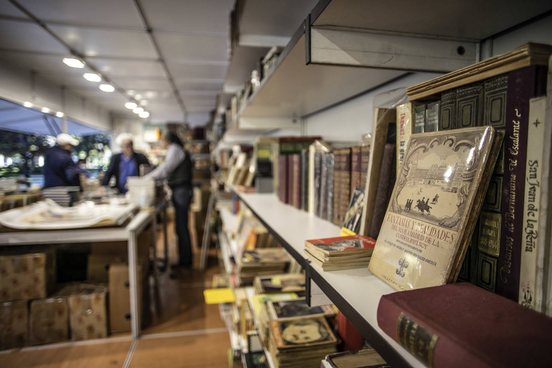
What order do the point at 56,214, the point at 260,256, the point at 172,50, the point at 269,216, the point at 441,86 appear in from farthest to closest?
the point at 172,50 > the point at 56,214 > the point at 260,256 > the point at 269,216 > the point at 441,86

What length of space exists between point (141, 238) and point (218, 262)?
162 centimetres

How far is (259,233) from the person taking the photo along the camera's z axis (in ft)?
5.54

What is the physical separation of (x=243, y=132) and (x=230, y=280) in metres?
1.47

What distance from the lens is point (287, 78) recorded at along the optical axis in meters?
1.02

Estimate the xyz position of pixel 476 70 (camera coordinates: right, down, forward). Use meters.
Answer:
(0.30, -0.17, 0.44)

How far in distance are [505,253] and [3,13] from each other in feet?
12.3

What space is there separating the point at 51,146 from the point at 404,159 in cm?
568

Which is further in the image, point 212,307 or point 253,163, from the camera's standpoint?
point 212,307

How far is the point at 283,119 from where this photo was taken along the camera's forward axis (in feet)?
6.67

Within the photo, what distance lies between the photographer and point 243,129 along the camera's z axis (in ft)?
7.72

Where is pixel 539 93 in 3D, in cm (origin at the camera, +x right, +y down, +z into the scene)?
(33, -11, 37)

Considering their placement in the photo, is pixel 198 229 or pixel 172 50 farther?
pixel 198 229

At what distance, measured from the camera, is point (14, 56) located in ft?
12.0

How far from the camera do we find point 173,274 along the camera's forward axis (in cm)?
339

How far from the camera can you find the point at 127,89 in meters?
5.31

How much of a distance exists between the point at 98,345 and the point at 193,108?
20.1ft

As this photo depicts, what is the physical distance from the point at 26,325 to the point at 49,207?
0.80 metres

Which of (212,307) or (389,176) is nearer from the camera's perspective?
(389,176)

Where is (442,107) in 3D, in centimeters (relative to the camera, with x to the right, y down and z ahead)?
(30, -14, 52)

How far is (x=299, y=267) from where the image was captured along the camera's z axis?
1574mm

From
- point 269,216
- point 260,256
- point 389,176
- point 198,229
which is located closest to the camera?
point 389,176

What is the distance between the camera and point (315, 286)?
0.76 metres
